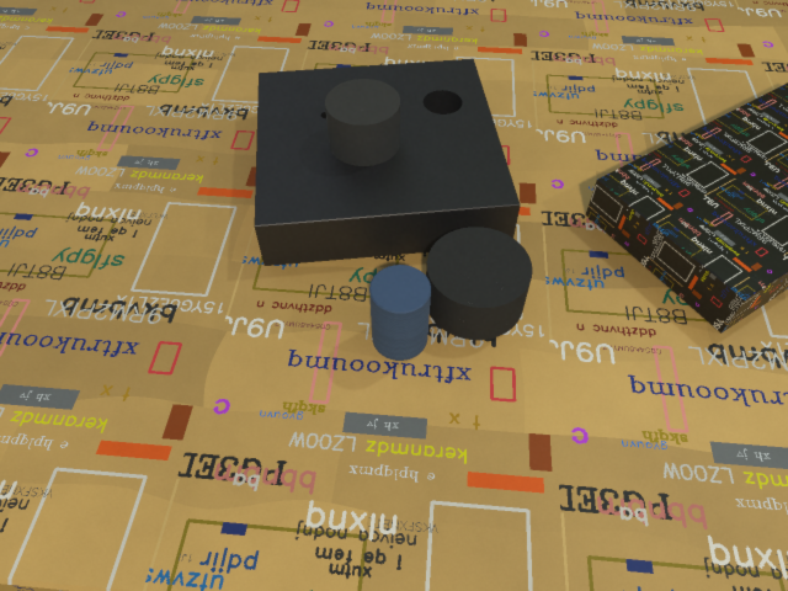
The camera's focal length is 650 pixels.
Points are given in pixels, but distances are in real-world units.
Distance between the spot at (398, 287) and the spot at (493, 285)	5.4 centimeters
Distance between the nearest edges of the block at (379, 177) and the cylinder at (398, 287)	4.5 centimeters
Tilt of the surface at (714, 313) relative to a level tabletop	90 deg
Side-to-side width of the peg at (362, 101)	4.5 centimeters
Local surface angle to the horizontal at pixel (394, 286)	0 deg
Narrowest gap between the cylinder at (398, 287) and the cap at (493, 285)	0.7 centimeters
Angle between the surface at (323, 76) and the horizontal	0 deg
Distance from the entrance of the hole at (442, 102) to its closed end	1.6 centimeters
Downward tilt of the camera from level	53 deg
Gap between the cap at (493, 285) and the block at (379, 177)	1.0 centimeters
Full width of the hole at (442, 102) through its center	2.6 centimeters
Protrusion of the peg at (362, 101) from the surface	3.1 centimeters
